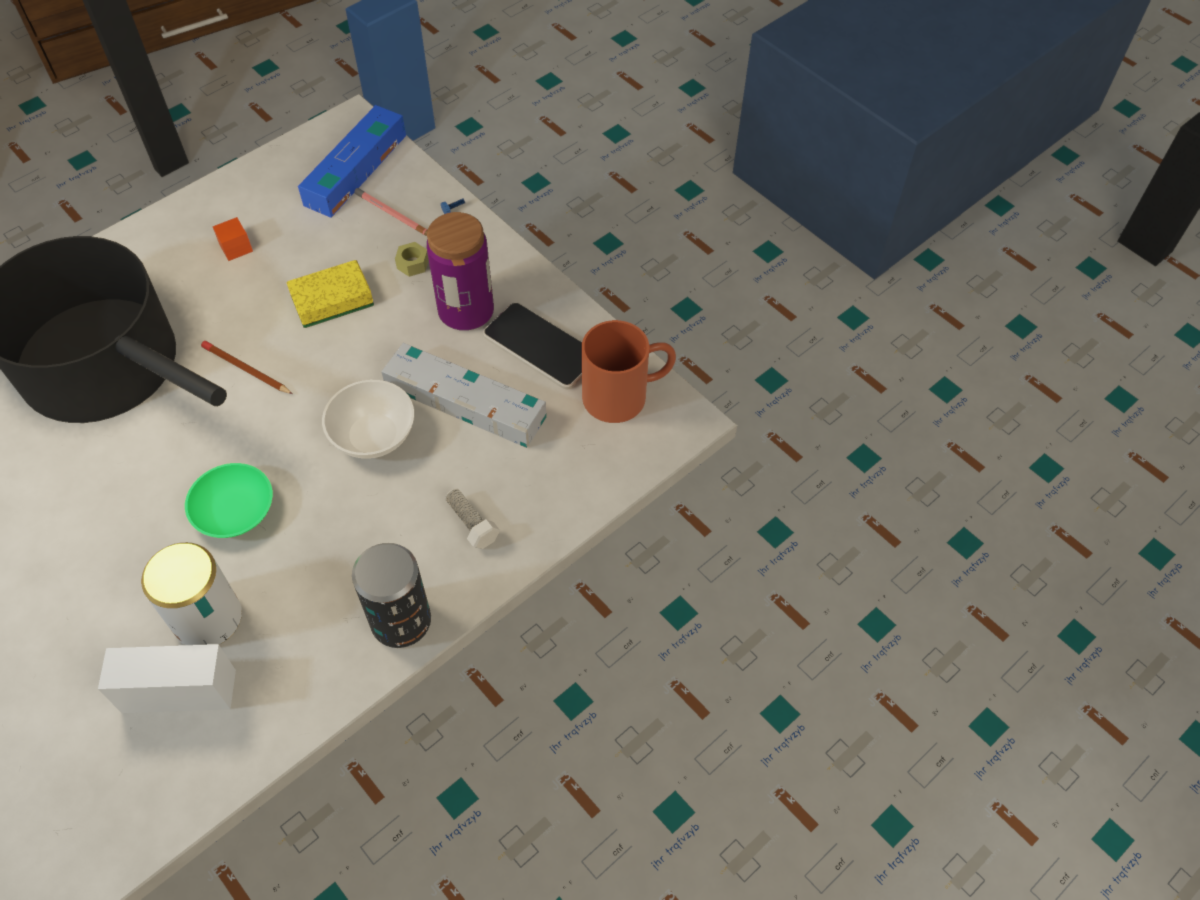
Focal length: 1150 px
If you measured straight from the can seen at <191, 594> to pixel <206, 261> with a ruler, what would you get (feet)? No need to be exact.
2 feet.
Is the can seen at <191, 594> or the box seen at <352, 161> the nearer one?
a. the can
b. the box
a.
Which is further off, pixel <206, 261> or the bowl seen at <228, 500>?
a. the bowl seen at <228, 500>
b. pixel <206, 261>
b.
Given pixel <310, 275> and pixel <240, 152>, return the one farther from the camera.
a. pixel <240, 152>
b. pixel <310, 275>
a.
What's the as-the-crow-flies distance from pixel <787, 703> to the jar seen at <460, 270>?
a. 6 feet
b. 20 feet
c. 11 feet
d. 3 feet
d.
